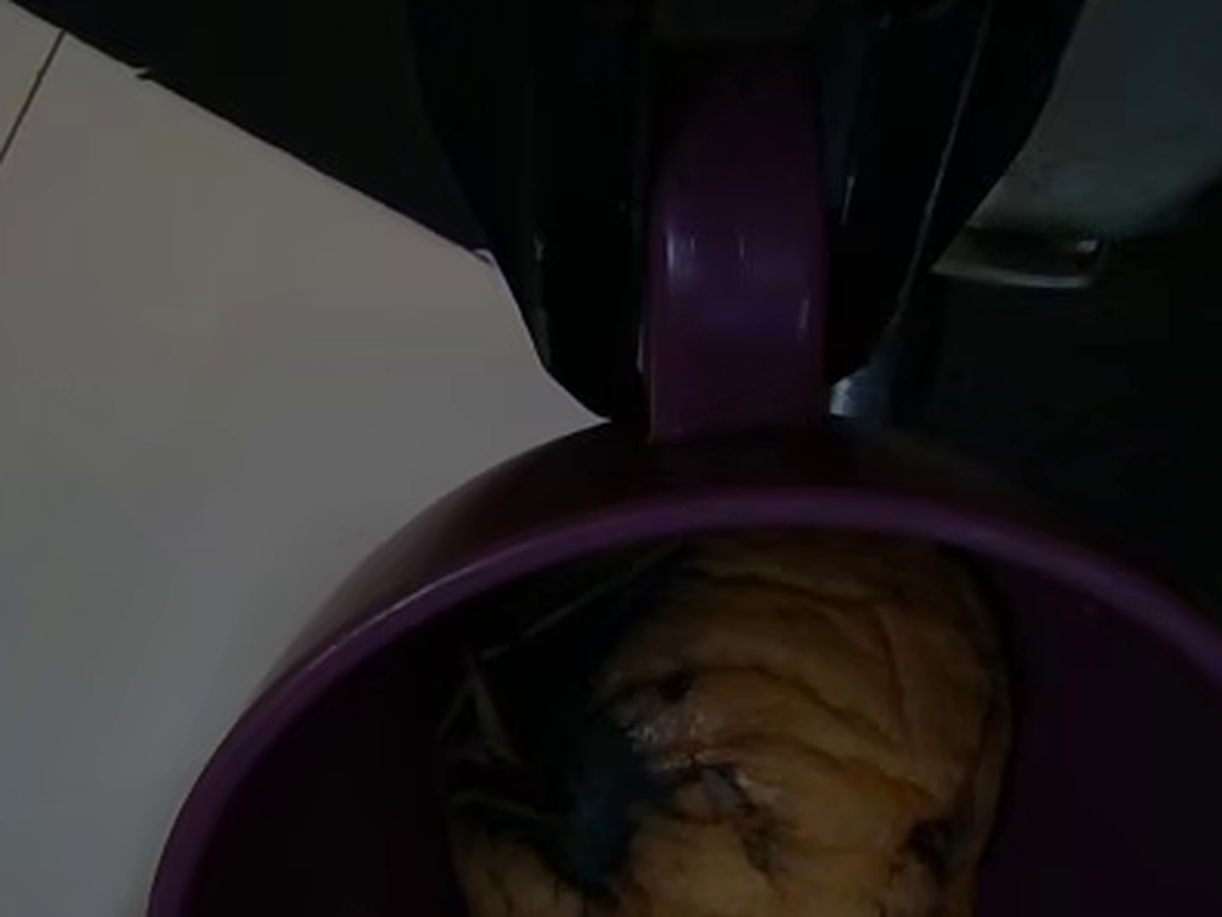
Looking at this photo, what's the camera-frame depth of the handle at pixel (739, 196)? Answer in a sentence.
It's about 7.6 centimeters away.
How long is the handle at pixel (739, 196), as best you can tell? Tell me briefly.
Best guess, 2.3 centimeters.
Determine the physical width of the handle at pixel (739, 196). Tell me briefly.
About 1.1 centimeters.
